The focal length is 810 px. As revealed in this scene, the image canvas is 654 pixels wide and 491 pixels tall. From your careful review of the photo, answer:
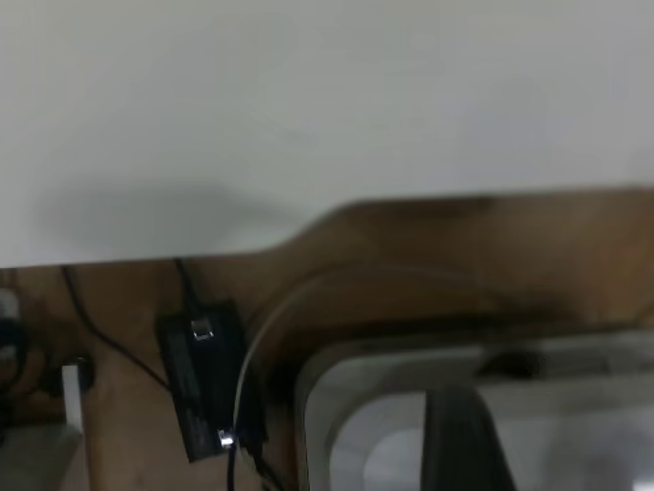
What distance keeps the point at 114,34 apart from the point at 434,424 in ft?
1.12

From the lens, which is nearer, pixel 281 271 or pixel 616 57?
pixel 616 57

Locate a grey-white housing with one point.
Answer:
(538, 432)

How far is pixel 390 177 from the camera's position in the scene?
43.9 cm

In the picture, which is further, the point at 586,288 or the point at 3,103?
the point at 586,288

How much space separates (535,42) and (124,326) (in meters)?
0.38

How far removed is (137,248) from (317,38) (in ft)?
0.47

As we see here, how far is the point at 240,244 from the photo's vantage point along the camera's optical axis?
16.86 inches

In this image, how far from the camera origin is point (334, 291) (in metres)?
0.68

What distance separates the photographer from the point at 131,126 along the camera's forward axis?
0.41 m

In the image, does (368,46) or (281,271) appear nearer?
(368,46)

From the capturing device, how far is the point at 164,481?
653mm

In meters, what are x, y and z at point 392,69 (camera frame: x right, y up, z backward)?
(0.035, 0.094, -0.433)

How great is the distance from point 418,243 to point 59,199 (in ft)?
1.16

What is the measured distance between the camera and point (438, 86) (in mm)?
438

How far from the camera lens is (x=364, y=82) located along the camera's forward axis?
432mm

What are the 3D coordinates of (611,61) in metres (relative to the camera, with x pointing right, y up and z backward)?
(0.156, 0.101, -0.453)

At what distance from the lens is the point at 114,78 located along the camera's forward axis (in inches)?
16.15

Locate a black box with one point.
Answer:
(201, 379)
